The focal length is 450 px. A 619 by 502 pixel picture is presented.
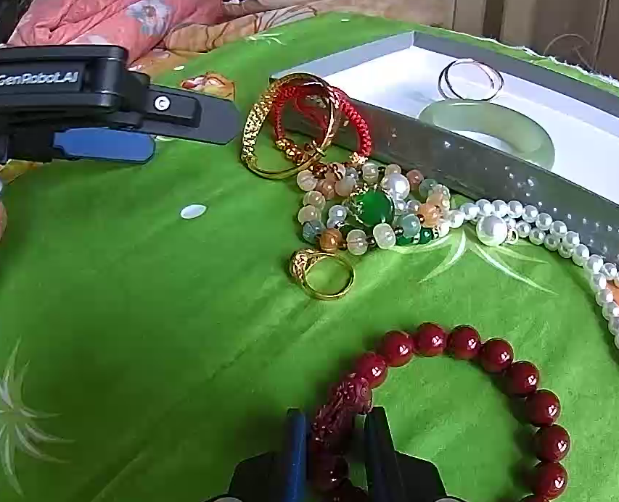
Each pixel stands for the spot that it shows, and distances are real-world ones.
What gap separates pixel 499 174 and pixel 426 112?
6.9 cm

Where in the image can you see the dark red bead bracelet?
(480, 416)

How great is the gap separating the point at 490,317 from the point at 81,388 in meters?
0.151

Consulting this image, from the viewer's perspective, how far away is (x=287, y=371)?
0.142m

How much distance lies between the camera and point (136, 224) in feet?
0.684

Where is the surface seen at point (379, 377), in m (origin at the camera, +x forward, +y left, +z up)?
(0.133, -0.022, -0.039)

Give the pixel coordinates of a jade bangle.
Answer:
[494, 130]

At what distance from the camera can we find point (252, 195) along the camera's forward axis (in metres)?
0.217

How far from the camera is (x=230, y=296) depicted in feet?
0.553

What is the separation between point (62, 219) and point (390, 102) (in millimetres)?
216

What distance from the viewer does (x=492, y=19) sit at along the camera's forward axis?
0.953 m

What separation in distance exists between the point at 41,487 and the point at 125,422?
0.127 feet

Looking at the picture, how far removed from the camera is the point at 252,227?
0.199 m

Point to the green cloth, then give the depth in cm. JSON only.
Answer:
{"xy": [154, 300], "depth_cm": 17.0}

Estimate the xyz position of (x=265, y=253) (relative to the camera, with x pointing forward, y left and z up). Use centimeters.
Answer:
(18.5, 1.8, -0.1)

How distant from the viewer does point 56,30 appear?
821mm

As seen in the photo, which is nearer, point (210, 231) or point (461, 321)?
point (461, 321)

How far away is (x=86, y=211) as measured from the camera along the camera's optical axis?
0.224 meters

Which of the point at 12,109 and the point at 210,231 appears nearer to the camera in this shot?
the point at 12,109

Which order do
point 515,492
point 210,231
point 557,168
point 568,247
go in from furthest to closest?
point 557,168
point 210,231
point 568,247
point 515,492
